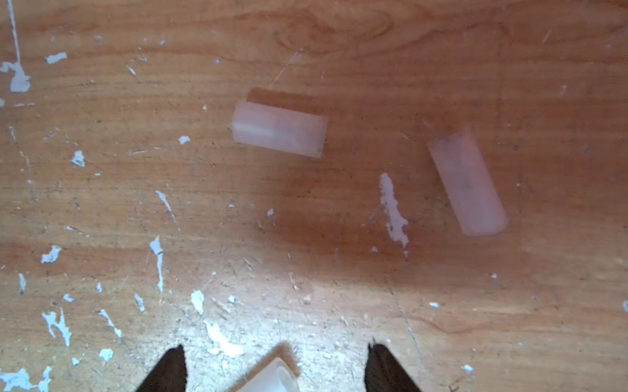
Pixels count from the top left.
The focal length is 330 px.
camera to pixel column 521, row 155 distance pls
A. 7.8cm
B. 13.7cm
B
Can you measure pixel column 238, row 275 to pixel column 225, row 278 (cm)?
0.6cm
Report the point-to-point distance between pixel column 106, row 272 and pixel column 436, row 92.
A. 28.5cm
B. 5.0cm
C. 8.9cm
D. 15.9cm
D
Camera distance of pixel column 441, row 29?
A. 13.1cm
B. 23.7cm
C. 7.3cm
A
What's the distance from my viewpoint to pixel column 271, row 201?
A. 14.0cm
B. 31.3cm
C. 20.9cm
A
